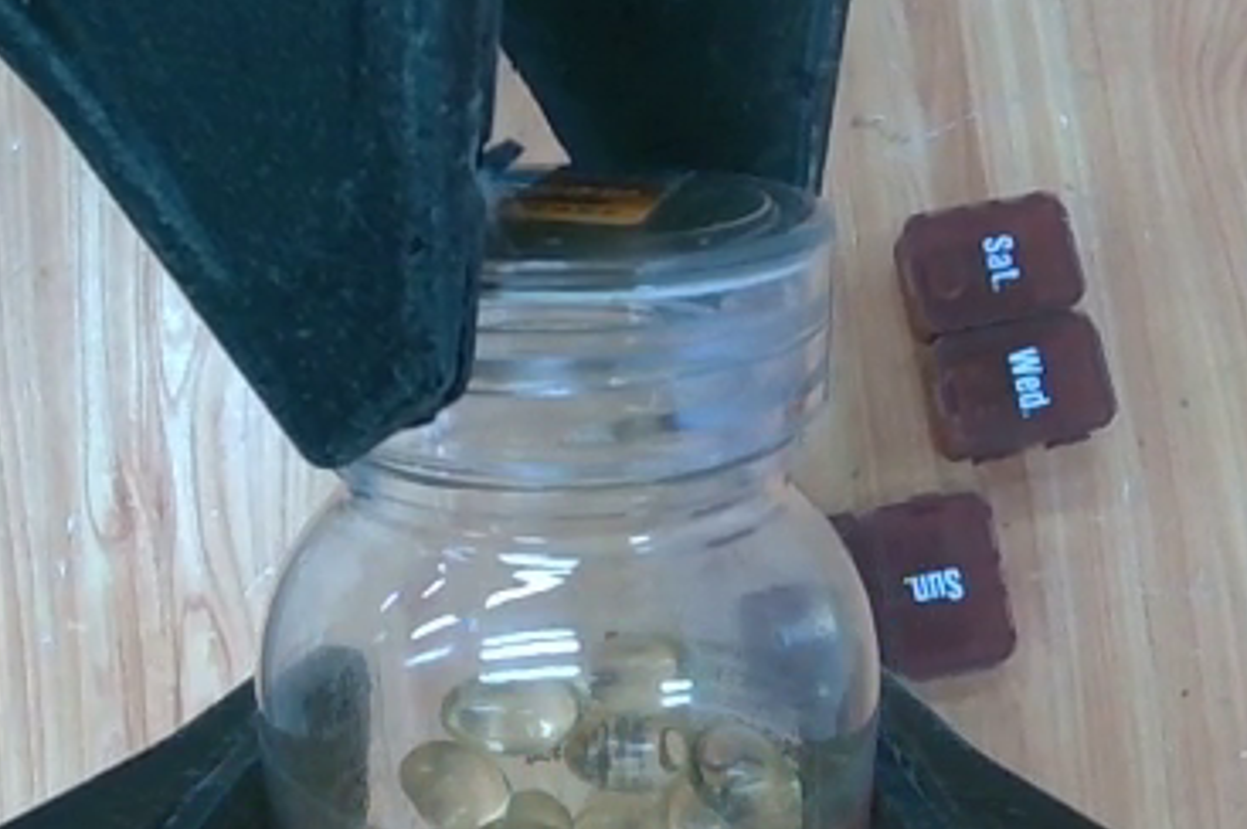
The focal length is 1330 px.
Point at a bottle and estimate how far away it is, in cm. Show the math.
Location: (572, 660)
Edge pixels: (266, 749), (871, 749)
Apparent span = 871 - 266 = 605 px
Real span ≈ 4.6 cm
Distance from the camera = focal length * real span / apparent span = 1330 * 4.6 / 605 = 10.1 cm
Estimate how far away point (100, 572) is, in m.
0.304
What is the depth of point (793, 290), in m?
0.092
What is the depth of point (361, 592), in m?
0.097
